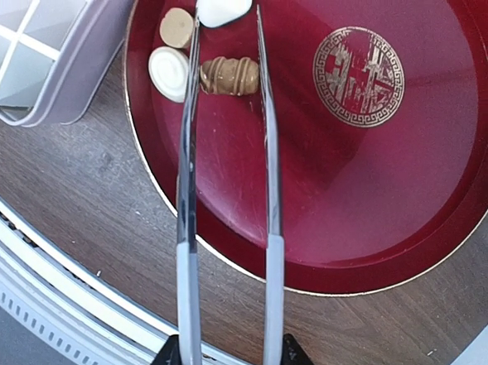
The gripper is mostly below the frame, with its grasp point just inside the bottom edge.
You're looking through the wrist camera. How would you move to aim straight at the white divided box at (x=61, y=65)? Spell it out.
Ninety millimetres to the left and one hundred two millimetres up.
The red plate at (x=380, y=82), left or right of the fingertips, and how much? Spell it out.
One hundred four millimetres to the right.
Teleop check — nudging the hand 70 millimetres forward, would it still be short of the red plate at (x=380, y=82)?
Yep.
Estimate how much forward motion is left before the fingertips draw level with the white divided box at (x=61, y=65). Spell it out.
Seventy-five millimetres.
